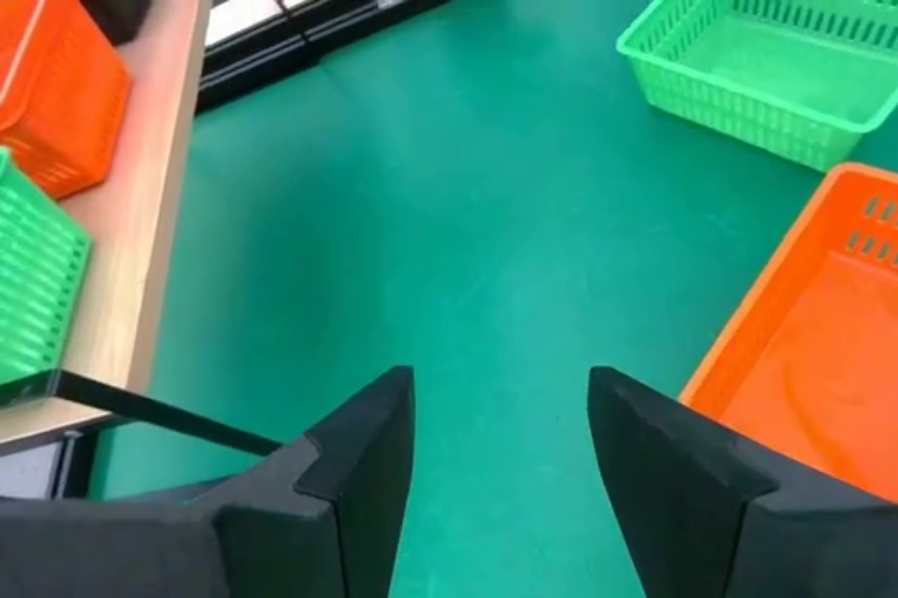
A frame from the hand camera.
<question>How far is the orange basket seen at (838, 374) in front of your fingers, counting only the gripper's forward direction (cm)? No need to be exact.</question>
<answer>~14 cm.</answer>
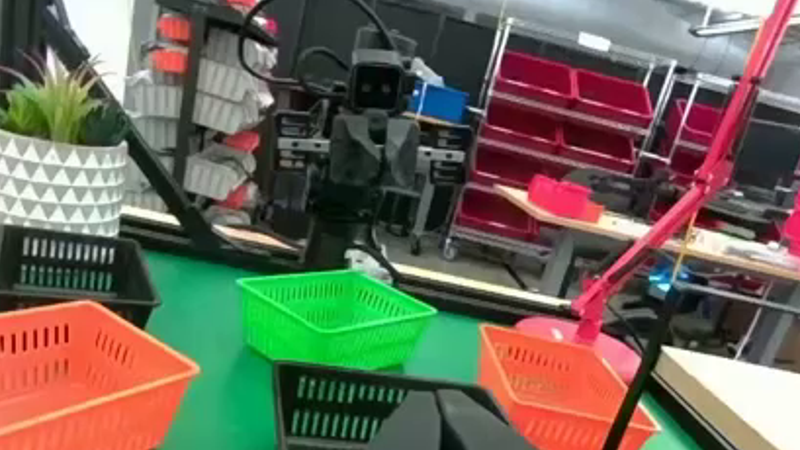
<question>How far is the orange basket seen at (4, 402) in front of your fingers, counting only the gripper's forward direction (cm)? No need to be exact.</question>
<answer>~24 cm.</answer>
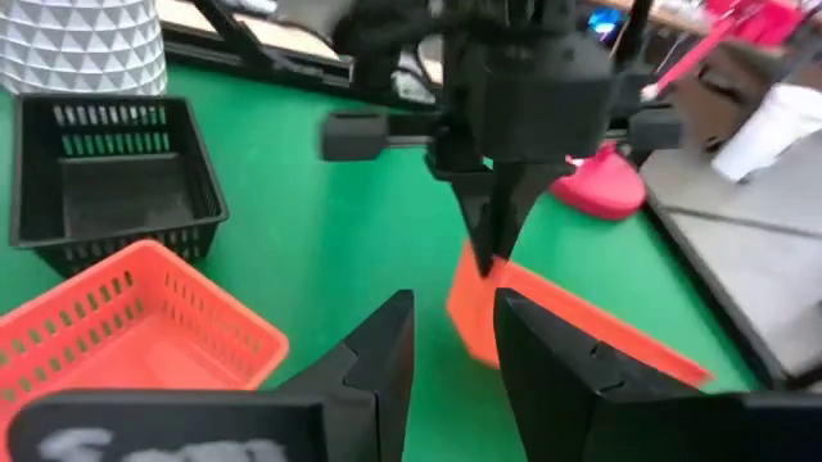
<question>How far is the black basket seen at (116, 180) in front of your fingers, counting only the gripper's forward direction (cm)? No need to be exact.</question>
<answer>~23 cm.</answer>
